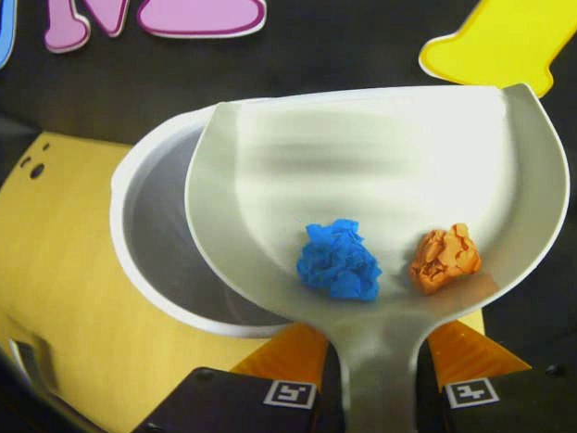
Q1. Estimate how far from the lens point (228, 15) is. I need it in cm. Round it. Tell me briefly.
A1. The camera is separated from point (228, 15) by 20 cm.

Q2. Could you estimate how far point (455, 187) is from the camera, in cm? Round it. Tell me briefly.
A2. The camera sees point (455, 187) at a depth of 14 cm.

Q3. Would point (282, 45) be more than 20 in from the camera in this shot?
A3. no

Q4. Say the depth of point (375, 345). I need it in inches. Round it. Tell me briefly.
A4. The range from the camera to point (375, 345) is 4 in.

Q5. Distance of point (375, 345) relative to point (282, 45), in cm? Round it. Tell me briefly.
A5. Point (282, 45) and point (375, 345) are 27 cm apart.

